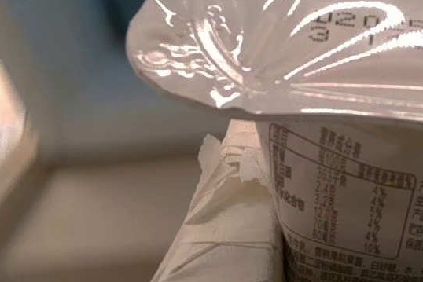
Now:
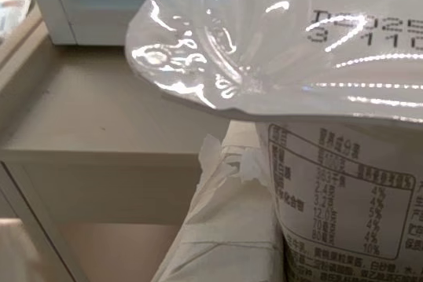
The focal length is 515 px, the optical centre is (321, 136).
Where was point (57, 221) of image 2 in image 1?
out of view
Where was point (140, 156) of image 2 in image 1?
[129, 261]
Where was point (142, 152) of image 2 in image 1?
[131, 257]
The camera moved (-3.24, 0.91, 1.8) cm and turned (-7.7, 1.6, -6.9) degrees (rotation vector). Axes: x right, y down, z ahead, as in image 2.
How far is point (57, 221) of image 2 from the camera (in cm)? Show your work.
Same point in image 1: out of view, so can't triangulate
Depth: about 46.5 cm
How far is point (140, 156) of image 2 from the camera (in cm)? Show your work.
Same point in image 1: (129, 261)
Lens distortion: small
Corrected for the turn = (129, 261) rotated by (7.7, -1.6, 6.9) degrees = (107, 166)
Parallax in x = 107 - 140 = -33 px
Pixels from centre = 107 - 321 = -214 px
Depth = (focal length * move right - pixels from centre * move ahead) / parallax = (515 * (-3.24) - (-214) * 1.8) / (-33) = (-1668.6 - (-385.2)) / (-33) = -1283.4 / (-33) = 38.9 cm
